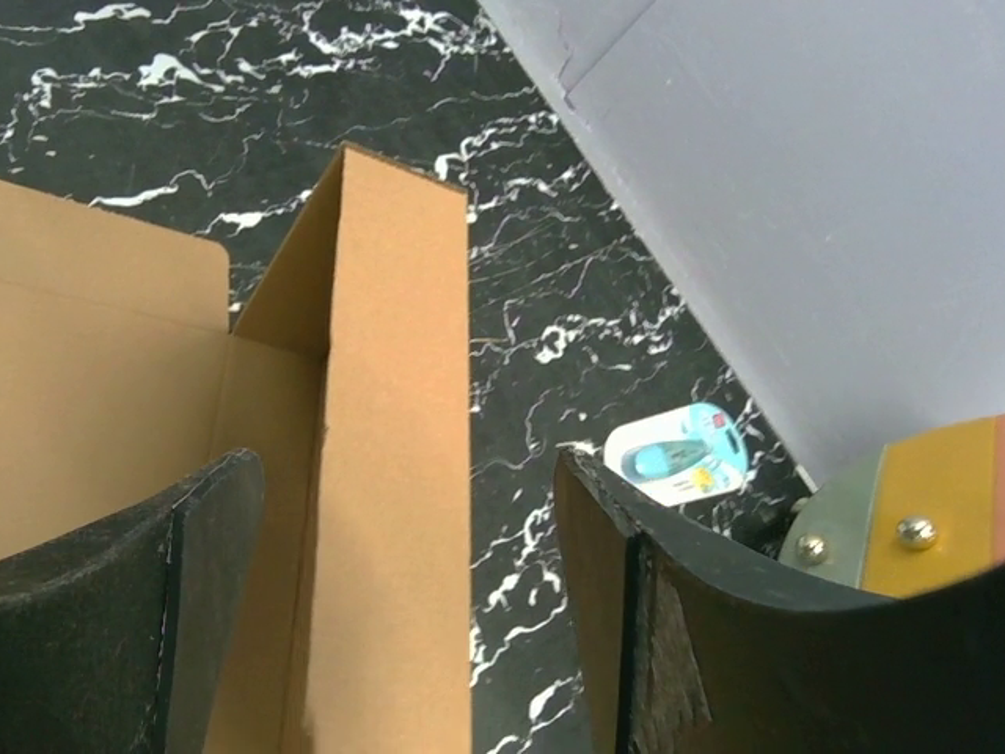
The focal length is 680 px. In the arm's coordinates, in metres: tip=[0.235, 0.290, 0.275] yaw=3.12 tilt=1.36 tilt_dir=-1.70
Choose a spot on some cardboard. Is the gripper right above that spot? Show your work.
Cardboard: pixel (19, 376)
Going straight down, the gripper lands at: (321, 530)
Error right in the image ≈ -0.117 m
Error up in the image ≈ 0.116 m
Image right, in the arm's axes = (cos(yaw), sin(yaw)) = (cos(3.12), sin(3.12)) = (-1.000, 0.022)
Image up, in the arm's axes = (-sin(yaw), cos(yaw)) = (-0.022, -1.000)
Move = error right · image right + error up · image up = -0.117 · (-1.000, 0.022) + 0.116 · (-0.022, -1.000) = (0.114, -0.119) m
New position = tip + move = (0.235, 0.290) + (0.114, -0.119) = (0.349, 0.171) m
Distance to move = √(0.114² + (-0.119)²) = 0.165 m
Lined up (within 0.02 m)? 0.165 ≥ 0.02, so no
